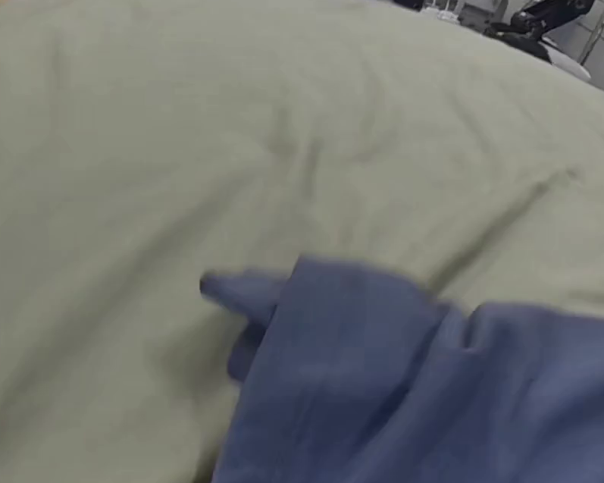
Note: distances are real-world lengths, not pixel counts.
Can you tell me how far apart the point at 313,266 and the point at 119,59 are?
0.322 metres

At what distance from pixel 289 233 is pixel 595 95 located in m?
1.008

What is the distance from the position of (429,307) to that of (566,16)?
2962mm

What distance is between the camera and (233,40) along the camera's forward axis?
436 mm

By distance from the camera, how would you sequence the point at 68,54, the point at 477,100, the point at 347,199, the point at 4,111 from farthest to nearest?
the point at 477,100 → the point at 68,54 → the point at 4,111 → the point at 347,199

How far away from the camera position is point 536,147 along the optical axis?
387 mm

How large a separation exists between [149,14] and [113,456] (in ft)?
1.815

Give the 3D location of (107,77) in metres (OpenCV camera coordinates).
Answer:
(-0.157, -0.140, 0.323)

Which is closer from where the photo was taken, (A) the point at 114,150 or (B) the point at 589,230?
(A) the point at 114,150

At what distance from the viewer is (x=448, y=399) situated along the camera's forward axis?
5.35 inches

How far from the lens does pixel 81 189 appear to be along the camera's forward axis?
0.204m

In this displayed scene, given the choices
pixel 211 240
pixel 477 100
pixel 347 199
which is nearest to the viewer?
pixel 211 240

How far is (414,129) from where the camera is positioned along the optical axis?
0.332 m

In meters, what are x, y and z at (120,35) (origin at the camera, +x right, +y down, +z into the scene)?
(-0.195, -0.233, 0.422)

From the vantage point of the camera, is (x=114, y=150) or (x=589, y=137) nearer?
(x=114, y=150)

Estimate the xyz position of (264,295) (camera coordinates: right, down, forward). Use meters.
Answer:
(-0.013, 0.018, 0.146)

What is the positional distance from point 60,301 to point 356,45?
0.476m

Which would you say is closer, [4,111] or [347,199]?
[347,199]

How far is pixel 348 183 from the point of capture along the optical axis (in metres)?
0.245

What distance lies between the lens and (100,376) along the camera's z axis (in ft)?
0.417

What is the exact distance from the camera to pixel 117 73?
12.97 inches

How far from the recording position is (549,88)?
671 mm

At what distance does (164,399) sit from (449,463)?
3.88 inches
